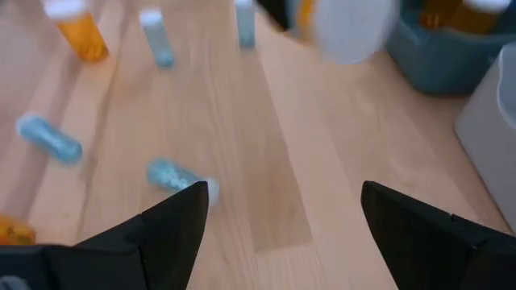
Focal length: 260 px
[request] Viewing this photo on a small screen that starts at the top and scrolls down, which of the orange bottle at (67, 11) or the blue bottle at (36, 131) comes into view first?
[reply] The orange bottle
[request] If you had to nudge the orange bottle at (67, 11) out of the gripper's reach, which direction, right or left, in the camera frame would you nudge it?
[reply] Left
[request] Suppose the wrist-camera picture is spun 180 degrees. Of the orange bottle at (67, 11) or the blue bottle at (36, 131), which ends up closer to the image's top?
[reply] The blue bottle
[request] If you counted objects on each side of the photo's vertical midline, which side's count, right or left, would include the blue bottle at (36, 131)?
[reply] Left
